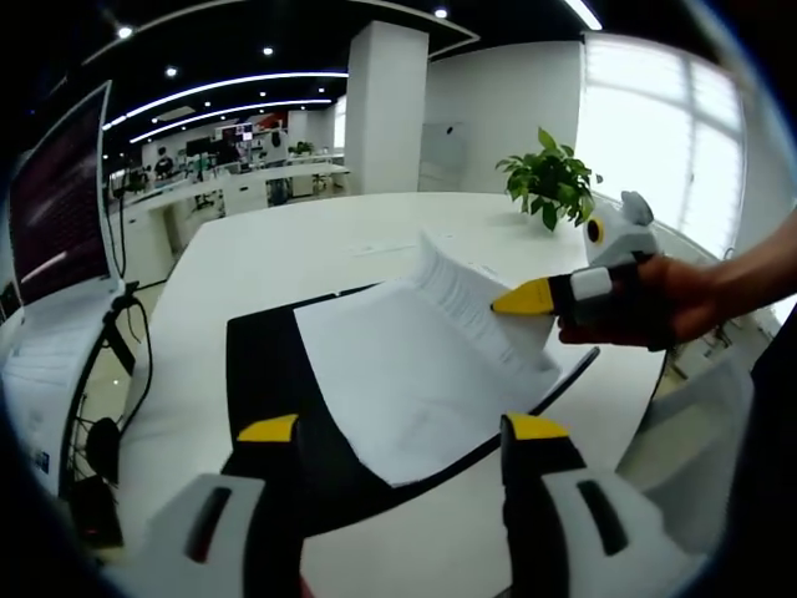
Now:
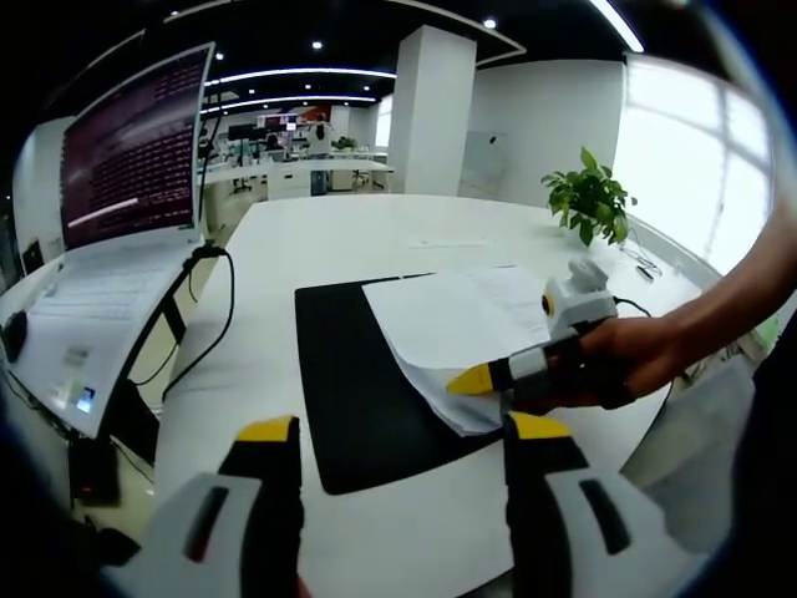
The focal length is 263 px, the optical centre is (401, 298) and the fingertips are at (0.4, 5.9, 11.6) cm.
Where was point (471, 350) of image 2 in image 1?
[410, 376]
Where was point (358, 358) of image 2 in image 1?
[284, 397]
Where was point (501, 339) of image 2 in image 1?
[447, 354]
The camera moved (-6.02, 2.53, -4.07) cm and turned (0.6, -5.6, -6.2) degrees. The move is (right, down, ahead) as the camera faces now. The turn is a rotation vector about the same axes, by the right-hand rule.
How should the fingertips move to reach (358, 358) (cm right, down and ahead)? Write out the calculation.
Same point in image 1: (284, 397)
Lens distortion: too large to triangulate
Estimated depth ≈ 30.1 cm
Right of the camera ≈ -5.1 cm
Down from the camera ≈ 7.0 cm
Offset = (right, down, depth) − fingertips = (-5.1, 7.0, 30.1) − (0.4, 5.9, 11.6) = (-5.5, 1.1, 18.5) cm
Would the fingertips close on that exact spot? no
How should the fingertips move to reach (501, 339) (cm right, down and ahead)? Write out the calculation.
Same point in image 1: (447, 354)
Lens distortion: too large to triangulate
Estimated depth ≈ 34.0 cm
Right of the camera ≈ 13.7 cm
Down from the camera ≈ 5.6 cm
Offset = (right, down, depth) − fingertips = (13.7, 5.6, 34.0) − (0.4, 5.9, 11.6) = (13.3, -0.3, 22.4) cm
Would the fingertips close on that exact spot? no
